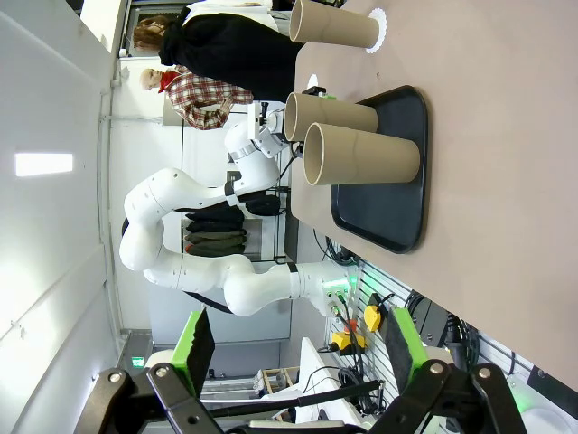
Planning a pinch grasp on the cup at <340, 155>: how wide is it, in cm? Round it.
7 centimeters

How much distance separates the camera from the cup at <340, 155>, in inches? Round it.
16 inches

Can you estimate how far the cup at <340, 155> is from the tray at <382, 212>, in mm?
197 millimeters

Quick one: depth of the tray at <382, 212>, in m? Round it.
0.56 meters

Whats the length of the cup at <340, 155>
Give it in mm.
173 millimeters

